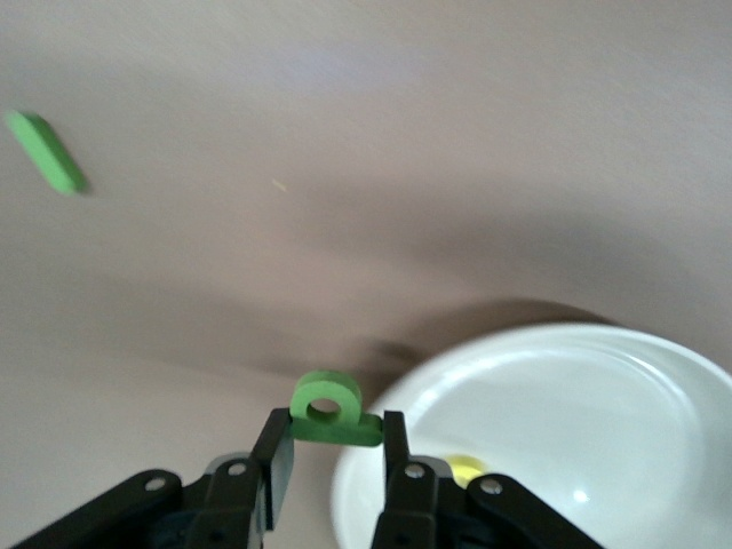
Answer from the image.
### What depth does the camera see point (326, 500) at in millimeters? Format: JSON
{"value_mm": 239}

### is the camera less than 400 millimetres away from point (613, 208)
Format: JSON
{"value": true}

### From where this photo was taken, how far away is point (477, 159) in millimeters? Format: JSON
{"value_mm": 176}

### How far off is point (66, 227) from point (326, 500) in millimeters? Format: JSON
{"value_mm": 186}

